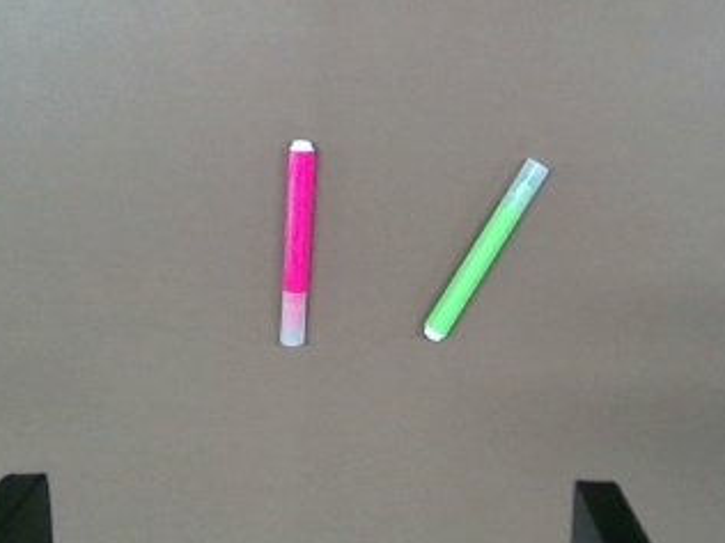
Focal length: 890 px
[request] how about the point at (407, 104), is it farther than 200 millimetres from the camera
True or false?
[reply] True
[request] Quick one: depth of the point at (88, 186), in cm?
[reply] Roughly 57.8 centimetres
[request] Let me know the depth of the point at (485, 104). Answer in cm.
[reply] Roughly 55.6 centimetres
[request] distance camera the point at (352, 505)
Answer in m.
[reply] Roughly 0.615 metres
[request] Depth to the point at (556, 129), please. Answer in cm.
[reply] Roughly 55.7 centimetres
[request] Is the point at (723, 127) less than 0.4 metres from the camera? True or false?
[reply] False
